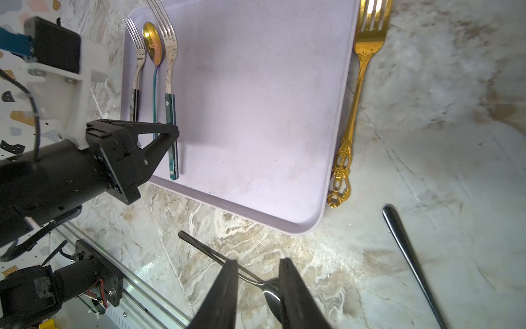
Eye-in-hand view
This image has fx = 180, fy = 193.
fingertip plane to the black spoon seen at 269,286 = 7.7 cm
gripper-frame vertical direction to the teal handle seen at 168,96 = Up
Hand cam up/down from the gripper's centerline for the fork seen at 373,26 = Up
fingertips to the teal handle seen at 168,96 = 24.8 cm
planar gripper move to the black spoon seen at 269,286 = 1.1 cm right, 13.8 cm down
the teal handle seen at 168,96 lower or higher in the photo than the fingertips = Higher
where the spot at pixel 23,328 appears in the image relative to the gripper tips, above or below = Below
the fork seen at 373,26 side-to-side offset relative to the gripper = 10.2 cm right
